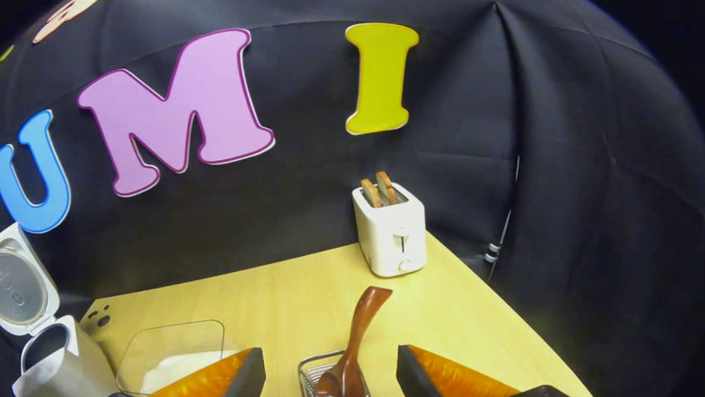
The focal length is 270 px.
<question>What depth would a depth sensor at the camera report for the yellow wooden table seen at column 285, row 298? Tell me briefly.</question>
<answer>Approximately 0.518 meters.</answer>
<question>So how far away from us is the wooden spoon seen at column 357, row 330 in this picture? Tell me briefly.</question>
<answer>Around 0.248 meters.</answer>
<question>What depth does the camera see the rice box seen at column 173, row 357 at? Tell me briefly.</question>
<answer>0.324 meters or so.</answer>
